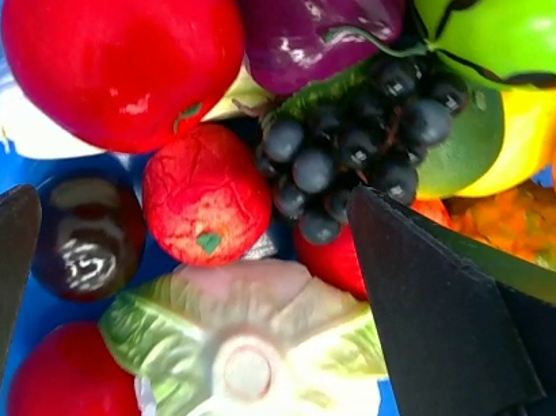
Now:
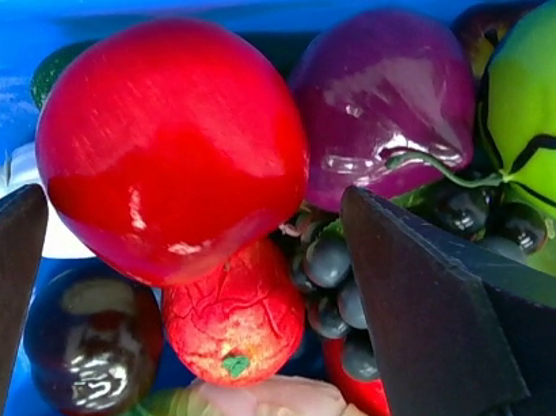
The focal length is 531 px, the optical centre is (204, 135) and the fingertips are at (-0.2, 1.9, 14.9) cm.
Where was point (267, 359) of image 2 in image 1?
[238, 237]
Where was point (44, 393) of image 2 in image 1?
[42, 281]
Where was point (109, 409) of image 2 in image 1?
[100, 290]
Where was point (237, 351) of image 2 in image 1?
[210, 229]
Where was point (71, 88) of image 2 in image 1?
out of view
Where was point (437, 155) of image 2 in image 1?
[369, 29]
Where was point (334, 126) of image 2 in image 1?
[277, 9]
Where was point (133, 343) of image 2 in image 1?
[117, 231]
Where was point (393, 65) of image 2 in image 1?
out of view
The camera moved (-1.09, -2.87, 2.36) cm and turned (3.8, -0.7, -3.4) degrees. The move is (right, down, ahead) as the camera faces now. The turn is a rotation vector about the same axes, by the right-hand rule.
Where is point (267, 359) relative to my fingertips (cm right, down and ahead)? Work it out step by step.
In image 1: (238, 237)
Lens distortion: small
Without the rotation = (238, 237) rotated by (-3.8, 0.7, 3.4) degrees = (238, 276)
Shift in y = 276 - 359 = -83 px
Pixels from centre = 276 - 135 = 141 px
Depth = (focal length * move down - pixels from centre * move ahead) / shift = (531 * (-2.87) - 141 * 2.36) / (-83) = (-1523.97 - 332.76) / (-83) = -1856.73 / (-83) = 22.4 cm
Right of the camera = (x - centre x) * depth / focal length = (267 - 204) * 22.4 / 531 = 2.7 cm
Down from the camera = (y - centre y) * depth / focal length = (359 - 135) * 22.4 / 531 = 9.4 cm
Offset = (right, down, depth) - fingertips = (2.7, 9.4, 22.4) - (-0.2, 1.9, 14.9) = (2.9, 7.5, 7.5) cm
Would closing now pinch that exact spot? no
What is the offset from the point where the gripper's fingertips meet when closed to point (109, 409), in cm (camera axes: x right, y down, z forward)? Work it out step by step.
In image 1: (100, 290)
Lens distortion: small
Without the rotation = (100, 290) rotated by (-3.8, 0.7, 3.4) degrees = (94, 322)
Shift in y = 322 - 409 = -87 px
Pixels from centre = 322 - 135 = 187 px
Depth = (focal length * move down - pixels from centre * move ahead) / shift = (531 * (-2.87) - 187 * 2.36) / (-87) = (-1523.97 - 441.32) / (-87) = -1965.29 / (-87) = 22.6 cm
Right of the camera ≈ -4.1 cm
Down from the camera ≈ 11.9 cm
Offset = (right, down, depth) - fingertips = (-4.1, 11.9, 22.6) - (-0.2, 1.9, 14.9) = (-3.9, 10.0, 7.7) cm
Would closing now pinch that exact spot? no
